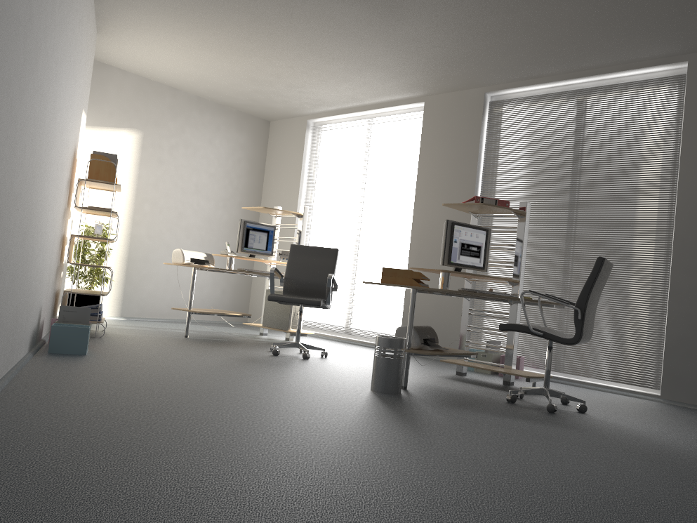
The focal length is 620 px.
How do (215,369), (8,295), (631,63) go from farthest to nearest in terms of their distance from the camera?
1. (631,63)
2. (215,369)
3. (8,295)

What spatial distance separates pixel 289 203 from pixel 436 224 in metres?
2.53

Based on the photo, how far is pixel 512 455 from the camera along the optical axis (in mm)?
2791

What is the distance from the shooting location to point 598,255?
5758 mm

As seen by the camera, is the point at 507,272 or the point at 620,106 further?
the point at 507,272

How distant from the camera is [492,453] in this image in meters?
2.78

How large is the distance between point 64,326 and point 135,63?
394cm

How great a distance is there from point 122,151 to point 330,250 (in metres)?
3.17

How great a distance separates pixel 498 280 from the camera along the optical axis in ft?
17.5

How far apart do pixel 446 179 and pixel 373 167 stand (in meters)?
1.18

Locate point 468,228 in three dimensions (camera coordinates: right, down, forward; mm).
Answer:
(997, -274, 5159)

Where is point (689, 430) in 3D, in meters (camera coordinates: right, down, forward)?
(2.17, 1.07, 3.94)

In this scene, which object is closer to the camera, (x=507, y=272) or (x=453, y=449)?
(x=453, y=449)

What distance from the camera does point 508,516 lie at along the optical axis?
1.97m

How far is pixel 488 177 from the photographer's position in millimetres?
6641

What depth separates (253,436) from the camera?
264cm

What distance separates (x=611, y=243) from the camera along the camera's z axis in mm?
5687

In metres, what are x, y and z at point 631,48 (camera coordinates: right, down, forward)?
(2.44, -1.84, 5.35)

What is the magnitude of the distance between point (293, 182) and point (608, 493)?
22.5 feet

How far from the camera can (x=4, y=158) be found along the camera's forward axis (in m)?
2.55

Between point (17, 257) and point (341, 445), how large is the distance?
6.27 feet

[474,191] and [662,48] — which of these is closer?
[662,48]

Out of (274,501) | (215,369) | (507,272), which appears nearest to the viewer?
(274,501)
